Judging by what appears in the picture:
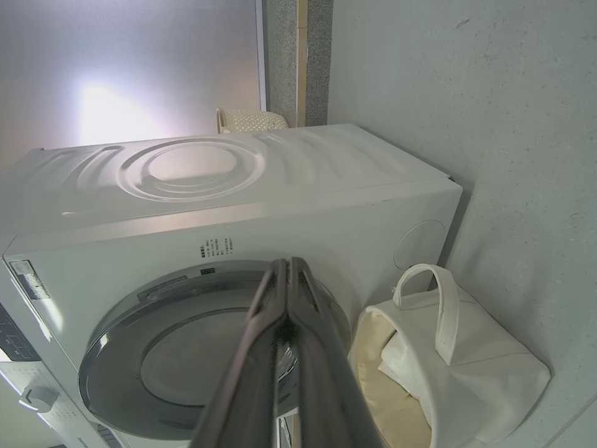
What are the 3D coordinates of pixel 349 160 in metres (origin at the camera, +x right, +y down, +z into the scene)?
(0.098, -0.124, 0.597)

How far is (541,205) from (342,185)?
0.911 feet

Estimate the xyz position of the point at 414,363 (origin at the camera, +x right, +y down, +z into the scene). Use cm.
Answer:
(15.7, 18.9, 41.9)

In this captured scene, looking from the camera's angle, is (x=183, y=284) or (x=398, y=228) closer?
(x=183, y=284)

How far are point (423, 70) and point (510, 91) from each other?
19.0 centimetres

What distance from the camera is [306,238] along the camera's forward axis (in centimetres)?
45.4

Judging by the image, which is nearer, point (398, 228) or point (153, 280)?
point (153, 280)

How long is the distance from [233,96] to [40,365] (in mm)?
1011

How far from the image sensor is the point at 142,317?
0.400m

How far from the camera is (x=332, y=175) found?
537mm

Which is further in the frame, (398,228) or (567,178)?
(398,228)

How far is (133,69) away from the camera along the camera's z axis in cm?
100.4

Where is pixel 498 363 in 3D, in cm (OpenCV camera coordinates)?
(27.9, 19.5, 43.0)

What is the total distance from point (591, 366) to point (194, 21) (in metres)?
1.288

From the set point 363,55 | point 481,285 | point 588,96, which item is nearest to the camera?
point 588,96

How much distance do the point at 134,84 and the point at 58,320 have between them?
91.1 cm

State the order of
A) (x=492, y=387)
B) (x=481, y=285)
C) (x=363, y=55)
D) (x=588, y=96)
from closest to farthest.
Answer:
(x=588, y=96)
(x=492, y=387)
(x=481, y=285)
(x=363, y=55)

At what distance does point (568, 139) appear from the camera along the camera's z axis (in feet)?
1.242

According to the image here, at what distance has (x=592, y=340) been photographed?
385mm

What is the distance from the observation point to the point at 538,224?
43.2 cm

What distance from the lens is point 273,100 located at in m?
1.104

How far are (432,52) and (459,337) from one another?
0.489 meters

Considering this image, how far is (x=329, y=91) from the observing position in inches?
36.92
